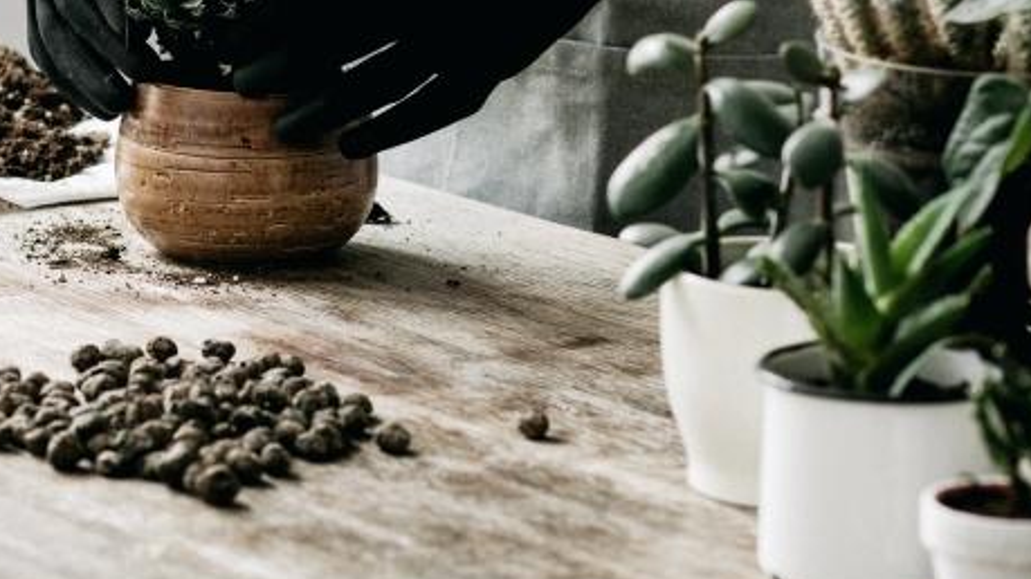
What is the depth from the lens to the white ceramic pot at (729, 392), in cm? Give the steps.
Opposite edges: (738, 285), (738, 508)
Physical size across the line of sight ≈ 9.1 cm
Size in the image = 508 − 285 = 223 px
Focal length ≈ 5090 px
Depth = focal length × physical size / size in the image = 5090 × 9.1 / 223 = 207.7 cm
